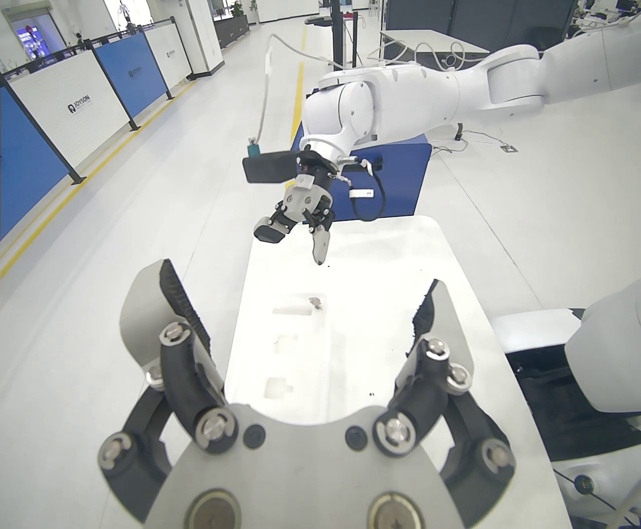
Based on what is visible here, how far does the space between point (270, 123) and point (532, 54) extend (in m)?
3.18

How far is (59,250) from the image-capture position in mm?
1882

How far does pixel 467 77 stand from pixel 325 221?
324 mm

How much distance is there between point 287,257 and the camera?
2.418 ft

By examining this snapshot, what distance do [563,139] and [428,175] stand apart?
163.2 centimetres

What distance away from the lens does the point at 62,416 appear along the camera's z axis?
3.511 ft

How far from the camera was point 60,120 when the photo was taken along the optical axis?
2.44m

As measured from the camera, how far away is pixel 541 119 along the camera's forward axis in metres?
2.46

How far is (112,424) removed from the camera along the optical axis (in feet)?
3.40

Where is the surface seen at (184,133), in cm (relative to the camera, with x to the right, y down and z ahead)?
(-165.9, -185.4, 317.3)

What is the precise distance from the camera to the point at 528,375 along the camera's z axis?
0.75m

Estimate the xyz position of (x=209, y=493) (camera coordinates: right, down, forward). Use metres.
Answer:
(-0.022, 0.050, 0.050)

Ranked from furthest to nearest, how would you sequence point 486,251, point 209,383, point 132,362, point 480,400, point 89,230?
point 89,230 > point 486,251 > point 132,362 > point 480,400 > point 209,383

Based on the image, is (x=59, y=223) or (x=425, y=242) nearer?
(x=425, y=242)

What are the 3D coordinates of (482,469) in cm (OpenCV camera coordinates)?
(4.6, 5.3, 5.8)

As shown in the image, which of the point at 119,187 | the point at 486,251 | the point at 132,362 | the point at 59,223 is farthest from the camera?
the point at 119,187

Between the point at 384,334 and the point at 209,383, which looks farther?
the point at 384,334

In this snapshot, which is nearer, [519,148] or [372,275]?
[372,275]

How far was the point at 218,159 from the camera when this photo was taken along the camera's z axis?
254.6 centimetres

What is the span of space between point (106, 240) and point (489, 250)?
2801 millimetres

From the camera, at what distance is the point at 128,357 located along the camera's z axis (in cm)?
123.8

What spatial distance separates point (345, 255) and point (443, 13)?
13.612ft

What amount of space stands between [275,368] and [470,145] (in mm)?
2781
